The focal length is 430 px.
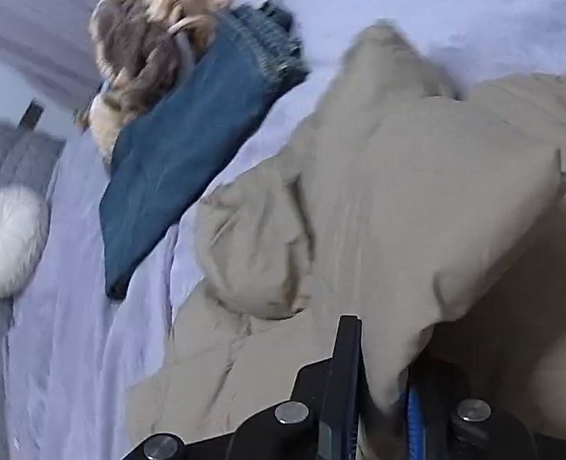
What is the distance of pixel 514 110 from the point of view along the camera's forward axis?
194 mm

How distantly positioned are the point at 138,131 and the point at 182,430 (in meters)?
0.482

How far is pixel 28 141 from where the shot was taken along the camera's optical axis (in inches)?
62.29

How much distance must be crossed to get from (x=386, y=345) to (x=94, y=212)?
838 millimetres

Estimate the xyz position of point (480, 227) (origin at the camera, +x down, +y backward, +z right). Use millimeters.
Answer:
(0, -84, 42)

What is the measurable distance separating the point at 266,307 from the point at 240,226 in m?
0.062

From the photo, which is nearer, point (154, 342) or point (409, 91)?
point (409, 91)

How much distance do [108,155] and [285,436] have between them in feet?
2.508

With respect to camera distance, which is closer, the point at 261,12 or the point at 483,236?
the point at 483,236

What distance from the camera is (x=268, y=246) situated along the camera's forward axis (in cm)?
28.0

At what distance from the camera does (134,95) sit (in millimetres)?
648

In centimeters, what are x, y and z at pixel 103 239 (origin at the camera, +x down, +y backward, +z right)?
(1.7, -69.8, -31.6)

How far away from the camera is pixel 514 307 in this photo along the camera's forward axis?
145 millimetres

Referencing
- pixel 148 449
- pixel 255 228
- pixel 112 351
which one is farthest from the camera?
pixel 112 351

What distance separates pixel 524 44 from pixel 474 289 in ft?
0.811

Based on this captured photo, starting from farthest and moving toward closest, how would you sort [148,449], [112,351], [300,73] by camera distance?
[112,351], [300,73], [148,449]

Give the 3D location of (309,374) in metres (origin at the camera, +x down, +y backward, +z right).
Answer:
(0.034, -0.096, 0.005)

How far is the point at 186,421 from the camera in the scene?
32.1 cm

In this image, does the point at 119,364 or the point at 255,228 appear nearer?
the point at 255,228

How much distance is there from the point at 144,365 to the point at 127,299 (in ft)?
0.397

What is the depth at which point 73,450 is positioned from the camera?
580 millimetres

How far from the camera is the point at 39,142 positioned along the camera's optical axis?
5.327 feet

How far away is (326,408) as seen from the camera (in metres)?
0.082
